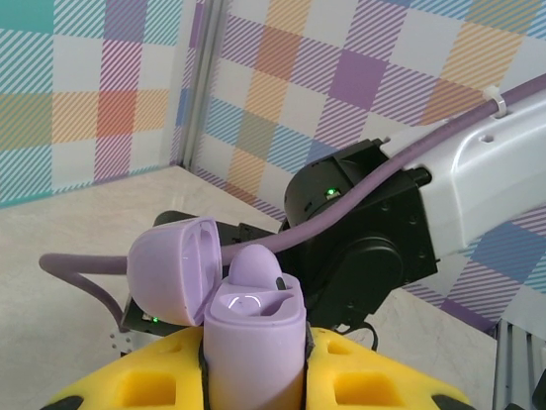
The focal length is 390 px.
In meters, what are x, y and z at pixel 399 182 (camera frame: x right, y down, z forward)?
(0.060, -0.011, 0.188)

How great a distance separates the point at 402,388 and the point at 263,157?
813mm

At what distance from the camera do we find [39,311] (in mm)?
427

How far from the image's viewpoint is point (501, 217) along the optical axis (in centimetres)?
20.5

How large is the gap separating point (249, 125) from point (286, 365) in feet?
2.693

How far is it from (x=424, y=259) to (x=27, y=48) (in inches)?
23.94

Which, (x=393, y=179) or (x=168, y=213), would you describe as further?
(x=168, y=213)

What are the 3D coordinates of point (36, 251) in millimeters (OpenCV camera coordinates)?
(-325, 63, 513)

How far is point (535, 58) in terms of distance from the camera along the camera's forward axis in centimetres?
58.6

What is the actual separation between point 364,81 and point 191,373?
0.721 metres

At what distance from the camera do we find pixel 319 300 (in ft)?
0.630

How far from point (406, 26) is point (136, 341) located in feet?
2.095

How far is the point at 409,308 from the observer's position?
2.110ft

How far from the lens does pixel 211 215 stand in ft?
2.410

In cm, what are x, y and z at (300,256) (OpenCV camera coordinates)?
(1.4, 2.6, 19.9)

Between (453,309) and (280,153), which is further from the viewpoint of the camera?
(280,153)

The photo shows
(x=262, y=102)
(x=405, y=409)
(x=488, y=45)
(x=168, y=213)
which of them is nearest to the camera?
(x=405, y=409)

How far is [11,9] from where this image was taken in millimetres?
507

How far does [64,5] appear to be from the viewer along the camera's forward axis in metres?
0.563

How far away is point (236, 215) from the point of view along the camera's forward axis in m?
0.763

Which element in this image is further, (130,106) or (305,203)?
(130,106)

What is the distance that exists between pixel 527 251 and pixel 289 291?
702 millimetres

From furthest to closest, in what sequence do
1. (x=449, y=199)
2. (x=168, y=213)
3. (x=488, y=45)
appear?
1. (x=488, y=45)
2. (x=168, y=213)
3. (x=449, y=199)
